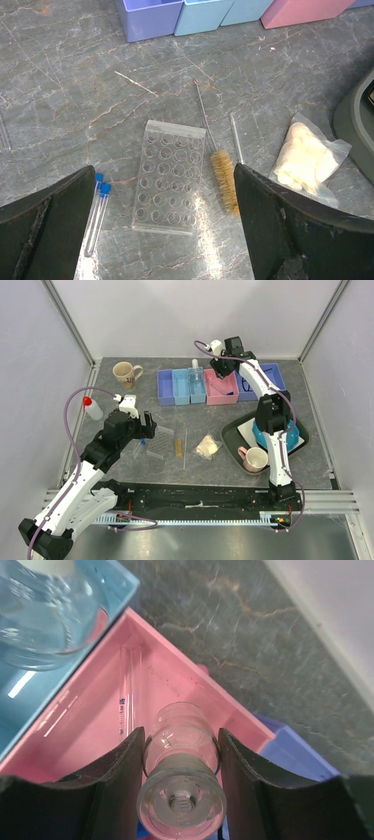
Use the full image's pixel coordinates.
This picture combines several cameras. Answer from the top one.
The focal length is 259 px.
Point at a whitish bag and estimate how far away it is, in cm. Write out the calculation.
Location: (308, 155)
Edge pixels: (282, 146), (338, 168)
Apparent size = √((338 - 282)² + (168 - 146)²) = 60 px
Actual size ≈ 8.6 cm
Depth = focal length × actual size / apparent size = 259 × 8.6 / 60 = 37.1 cm
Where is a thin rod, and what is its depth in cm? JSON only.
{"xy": [236, 138], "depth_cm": 37.0}
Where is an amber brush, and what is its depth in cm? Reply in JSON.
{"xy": [224, 178], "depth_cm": 34.2}
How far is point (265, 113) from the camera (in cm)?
38.9
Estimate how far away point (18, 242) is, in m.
0.07
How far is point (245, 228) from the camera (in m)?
0.13
